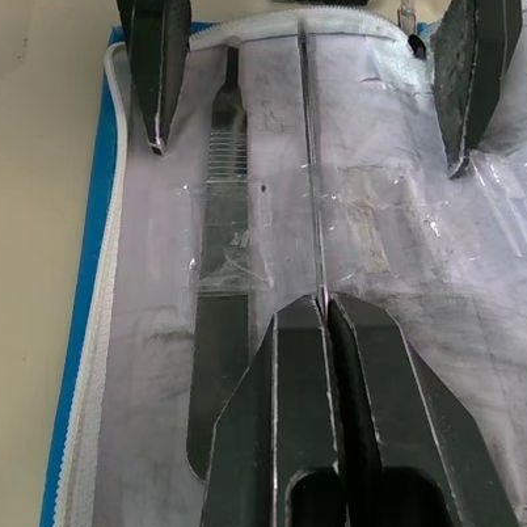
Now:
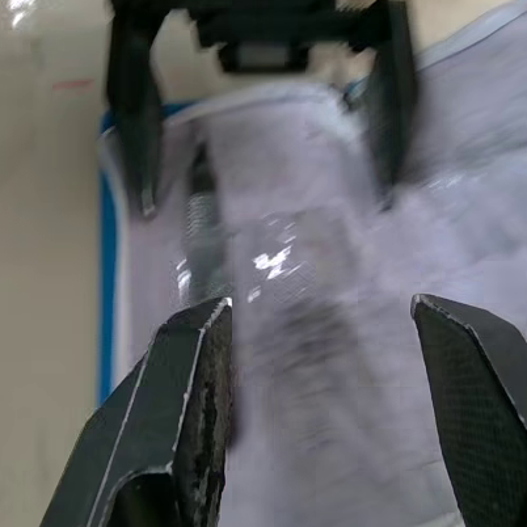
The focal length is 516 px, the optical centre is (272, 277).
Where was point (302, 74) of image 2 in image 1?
[362, 5]
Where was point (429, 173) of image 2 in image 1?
[517, 140]
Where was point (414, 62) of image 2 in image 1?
out of view
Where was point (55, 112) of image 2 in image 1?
[57, 19]
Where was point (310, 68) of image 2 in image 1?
[372, 0]
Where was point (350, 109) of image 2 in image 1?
[417, 55]
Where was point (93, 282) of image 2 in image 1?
[76, 229]
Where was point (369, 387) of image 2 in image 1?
hidden
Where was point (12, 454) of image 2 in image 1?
out of view
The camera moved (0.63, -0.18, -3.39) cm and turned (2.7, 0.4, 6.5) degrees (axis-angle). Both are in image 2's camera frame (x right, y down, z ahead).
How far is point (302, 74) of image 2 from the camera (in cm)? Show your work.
Match in image 1: (362, 5)
Lens distortion: small
Corrected for the turn = (362, 5) rotated by (-2.7, -0.4, -6.5) degrees = (327, 28)
Disparity in y = 28 − 74 = -46 px
Pixels from centre = 28 − 277 = -249 px
Depth = (focal length × move down − pixels from centre × move ahead) / disparity = (516 × (-0.18) − (-249) × (-3.39)) / (-46) = (-92.88 − 844.11) / (-46) = -936.99 / (-46) = 20.4 cm
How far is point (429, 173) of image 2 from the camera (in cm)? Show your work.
Match in image 1: (517, 140)
Lens distortion: small
Corrected for the turn = (517, 140) rotated by (-2.7, -0.4, -6.5) degrees = (494, 140)
Disparity in x = 494 − 429 = 65 px
Pixels from centre = 494 − 272 = 222 px
Depth = (focal length × move right − pixels from centre × move ahead) / disparity = (516 × 0.63 − 222 × (-3.39)) / 65 = (325.08 − (-752.58)) / 65 = 1077.66 / 65 = 16.6 cm
